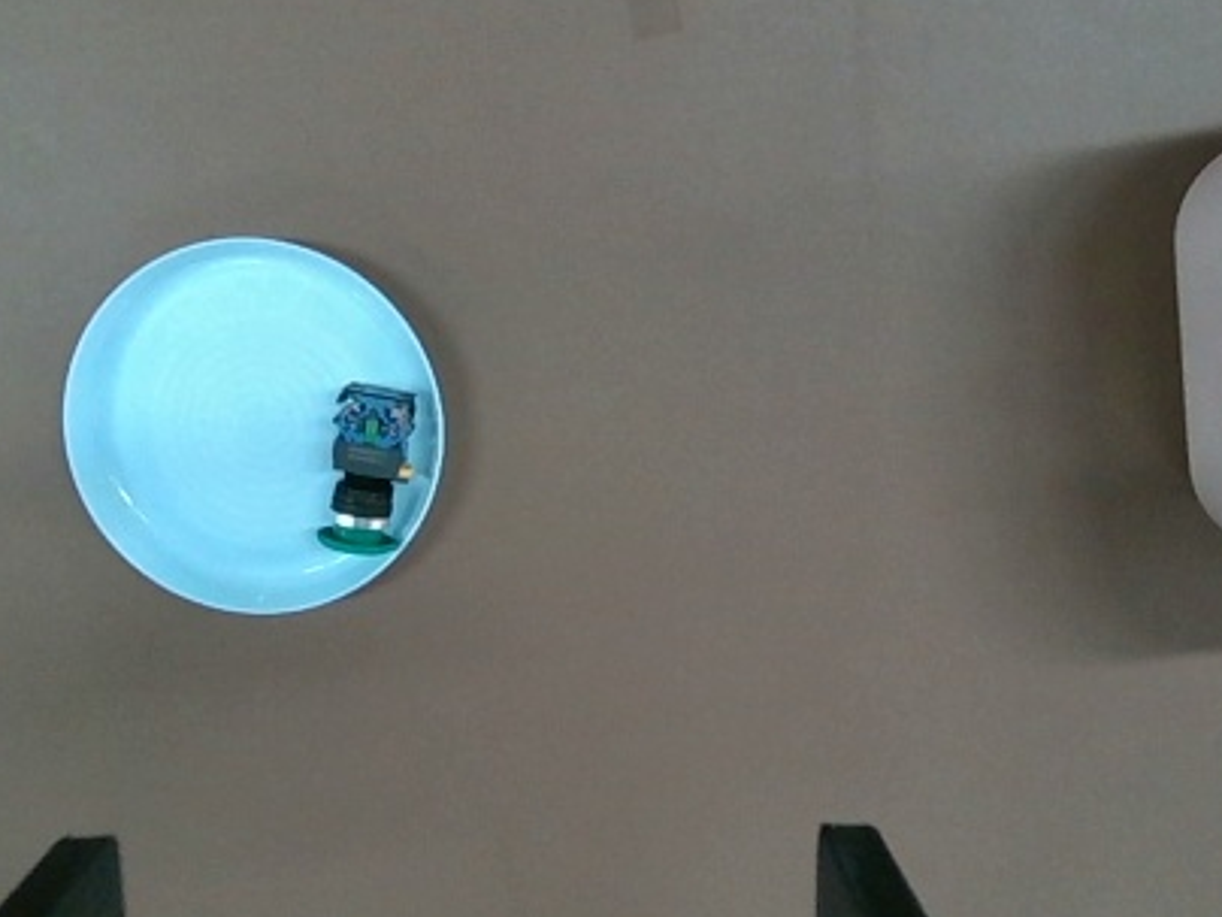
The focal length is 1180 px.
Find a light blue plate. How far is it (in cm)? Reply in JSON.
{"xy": [216, 364], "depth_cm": 57.5}
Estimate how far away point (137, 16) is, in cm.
54.8
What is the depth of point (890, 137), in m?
0.55
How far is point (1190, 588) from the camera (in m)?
0.58
